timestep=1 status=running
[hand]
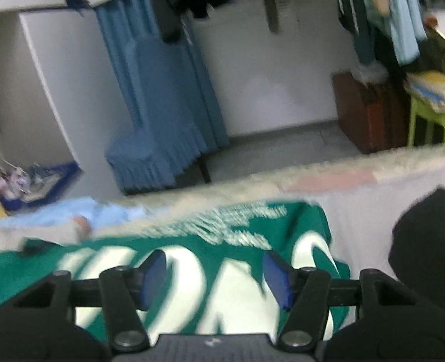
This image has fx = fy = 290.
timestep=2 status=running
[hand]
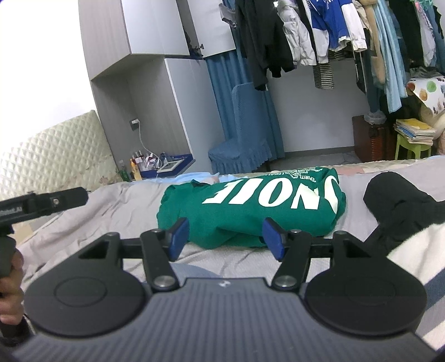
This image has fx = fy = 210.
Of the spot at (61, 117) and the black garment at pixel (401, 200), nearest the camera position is the black garment at pixel (401, 200).
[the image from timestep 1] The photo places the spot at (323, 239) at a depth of 22.0 centimeters.
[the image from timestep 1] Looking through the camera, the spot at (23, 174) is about 127.8 centimeters away.
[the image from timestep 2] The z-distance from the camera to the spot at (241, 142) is 156.5 centimeters.
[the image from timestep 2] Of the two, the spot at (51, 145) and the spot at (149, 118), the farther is the spot at (149, 118).
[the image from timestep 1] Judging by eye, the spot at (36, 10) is 101.2 centimeters from the camera.
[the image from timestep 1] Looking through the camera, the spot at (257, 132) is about 202.4 centimeters away.
